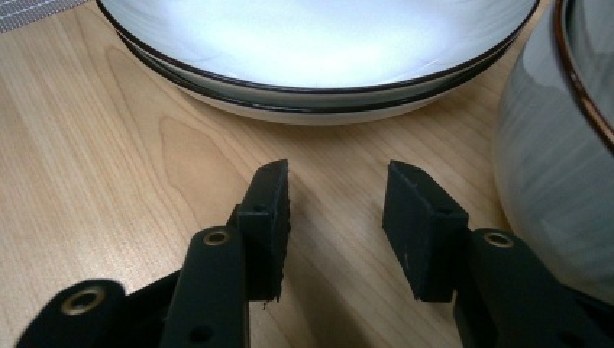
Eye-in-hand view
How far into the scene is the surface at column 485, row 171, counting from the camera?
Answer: It's roughly 4.7 in from the lens.
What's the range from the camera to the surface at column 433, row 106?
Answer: It's about 5.4 in away.
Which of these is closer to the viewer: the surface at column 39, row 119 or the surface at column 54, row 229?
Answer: The surface at column 54, row 229 is in front.
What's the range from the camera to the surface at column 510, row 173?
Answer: 3.0 in or so.
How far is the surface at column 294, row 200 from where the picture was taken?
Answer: I'd say 4.5 in.
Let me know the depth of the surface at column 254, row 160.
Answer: Its depth is about 4.8 in.
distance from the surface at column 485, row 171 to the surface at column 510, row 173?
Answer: About 1.9 in apart.
